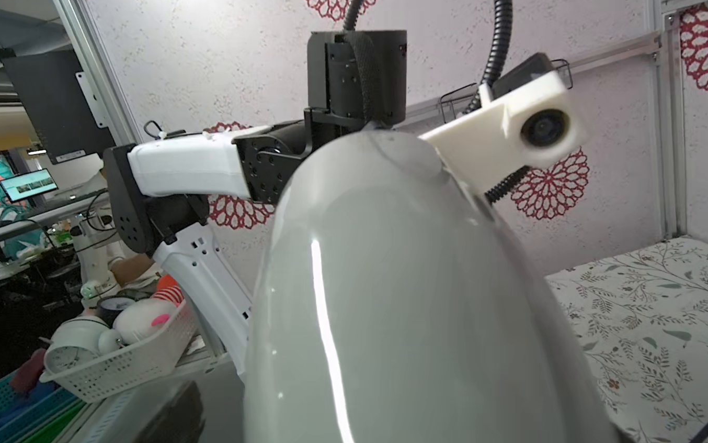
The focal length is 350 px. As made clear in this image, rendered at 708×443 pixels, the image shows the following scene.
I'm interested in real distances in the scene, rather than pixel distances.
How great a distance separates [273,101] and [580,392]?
0.691 meters

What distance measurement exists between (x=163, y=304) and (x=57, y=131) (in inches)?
15.58

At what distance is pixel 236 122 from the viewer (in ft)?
2.267

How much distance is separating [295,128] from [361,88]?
85 millimetres

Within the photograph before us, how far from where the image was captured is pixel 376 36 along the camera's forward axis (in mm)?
215

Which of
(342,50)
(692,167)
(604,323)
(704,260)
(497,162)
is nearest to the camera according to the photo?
(497,162)

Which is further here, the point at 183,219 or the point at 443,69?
the point at 443,69

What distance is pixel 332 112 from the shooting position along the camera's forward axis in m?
0.250

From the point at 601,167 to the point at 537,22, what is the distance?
0.311 meters

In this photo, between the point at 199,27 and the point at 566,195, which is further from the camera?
the point at 566,195

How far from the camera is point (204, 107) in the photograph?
0.682m

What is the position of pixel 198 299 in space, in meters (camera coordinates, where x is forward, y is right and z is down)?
(0.460, -0.194, 0.090)

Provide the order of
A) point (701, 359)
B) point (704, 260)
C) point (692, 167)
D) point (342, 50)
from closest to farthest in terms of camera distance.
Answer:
point (342, 50), point (701, 359), point (704, 260), point (692, 167)

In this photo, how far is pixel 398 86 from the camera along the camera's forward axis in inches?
9.31

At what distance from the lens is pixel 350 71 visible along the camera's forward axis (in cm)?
22.3

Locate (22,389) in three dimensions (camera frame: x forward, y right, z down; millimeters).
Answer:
(1128, -986, 465)

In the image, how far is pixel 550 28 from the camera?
625 mm

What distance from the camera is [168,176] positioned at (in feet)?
1.280

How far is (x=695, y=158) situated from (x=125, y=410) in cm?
119.9

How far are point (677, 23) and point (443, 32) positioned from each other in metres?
0.429

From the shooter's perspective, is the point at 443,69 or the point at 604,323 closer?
the point at 604,323

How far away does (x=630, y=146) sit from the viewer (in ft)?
2.265

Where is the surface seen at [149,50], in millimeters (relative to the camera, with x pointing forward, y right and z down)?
(653, -379, -299)
